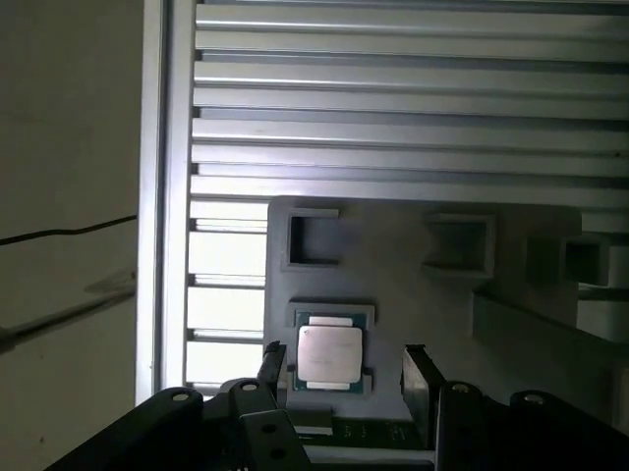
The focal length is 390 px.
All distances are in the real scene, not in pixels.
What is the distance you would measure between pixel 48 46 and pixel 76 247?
57.0 cm

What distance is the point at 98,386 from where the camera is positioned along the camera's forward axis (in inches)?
44.12

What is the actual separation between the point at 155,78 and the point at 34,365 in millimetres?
1206

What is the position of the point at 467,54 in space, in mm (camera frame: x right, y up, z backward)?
(105, 129, -268)

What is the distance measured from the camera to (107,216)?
43.09 inches

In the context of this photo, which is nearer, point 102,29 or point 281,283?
point 281,283

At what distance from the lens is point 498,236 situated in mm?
267

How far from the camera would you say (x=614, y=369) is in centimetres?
13.0

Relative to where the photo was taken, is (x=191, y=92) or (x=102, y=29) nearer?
(x=191, y=92)

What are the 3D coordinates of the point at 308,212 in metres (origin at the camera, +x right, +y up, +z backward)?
(-0.004, 0.016, -0.230)

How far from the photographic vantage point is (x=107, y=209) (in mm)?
1093

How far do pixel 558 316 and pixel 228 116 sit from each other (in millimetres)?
271

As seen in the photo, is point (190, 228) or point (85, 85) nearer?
point (190, 228)

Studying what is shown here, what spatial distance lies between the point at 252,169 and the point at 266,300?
9.3 centimetres

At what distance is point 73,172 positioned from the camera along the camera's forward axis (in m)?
1.089

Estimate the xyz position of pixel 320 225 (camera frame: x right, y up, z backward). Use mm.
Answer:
(4, 10, -267)

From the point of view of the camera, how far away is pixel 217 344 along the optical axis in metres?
0.278

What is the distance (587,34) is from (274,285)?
0.907ft

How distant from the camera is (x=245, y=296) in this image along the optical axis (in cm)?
27.6

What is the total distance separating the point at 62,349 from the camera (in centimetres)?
111.6

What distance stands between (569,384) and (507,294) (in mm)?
120
